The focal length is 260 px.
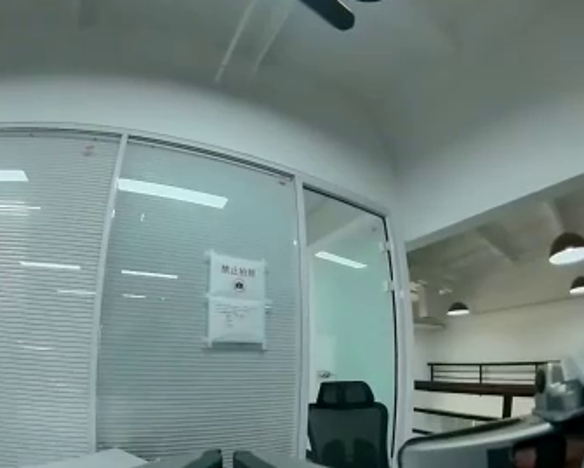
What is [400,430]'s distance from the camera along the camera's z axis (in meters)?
1.645

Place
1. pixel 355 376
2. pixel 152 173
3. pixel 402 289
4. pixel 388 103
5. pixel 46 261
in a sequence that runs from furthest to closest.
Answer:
pixel 388 103 → pixel 402 289 → pixel 355 376 → pixel 152 173 → pixel 46 261

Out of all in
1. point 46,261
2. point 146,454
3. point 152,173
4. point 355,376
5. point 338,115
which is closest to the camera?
point 146,454

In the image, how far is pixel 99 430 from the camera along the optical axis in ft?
2.322

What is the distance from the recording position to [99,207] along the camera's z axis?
1.151 metres

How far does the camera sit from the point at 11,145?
40.10 inches

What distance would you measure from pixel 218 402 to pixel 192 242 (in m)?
0.857

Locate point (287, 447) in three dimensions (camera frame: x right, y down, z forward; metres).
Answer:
(0.036, 1.163, 1.146)

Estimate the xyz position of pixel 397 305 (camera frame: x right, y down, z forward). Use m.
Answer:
(0.867, 0.532, 2.085)

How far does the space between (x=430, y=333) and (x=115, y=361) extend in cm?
552.6

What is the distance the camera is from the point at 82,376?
0.776 meters

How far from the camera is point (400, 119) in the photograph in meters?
2.803

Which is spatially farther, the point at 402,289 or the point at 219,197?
the point at 402,289

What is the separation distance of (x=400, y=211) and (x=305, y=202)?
3.553 ft

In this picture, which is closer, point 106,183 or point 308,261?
point 106,183

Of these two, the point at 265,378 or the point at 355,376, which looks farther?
the point at 355,376

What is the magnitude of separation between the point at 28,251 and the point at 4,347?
475 millimetres

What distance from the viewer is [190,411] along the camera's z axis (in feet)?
3.178

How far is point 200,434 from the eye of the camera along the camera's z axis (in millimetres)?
943

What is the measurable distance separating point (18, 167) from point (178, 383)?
1476mm

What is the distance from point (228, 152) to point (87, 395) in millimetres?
1604

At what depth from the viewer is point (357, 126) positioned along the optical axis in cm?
271.8

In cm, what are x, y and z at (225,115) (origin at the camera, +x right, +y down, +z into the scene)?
(-43.5, -86.0, 186.8)
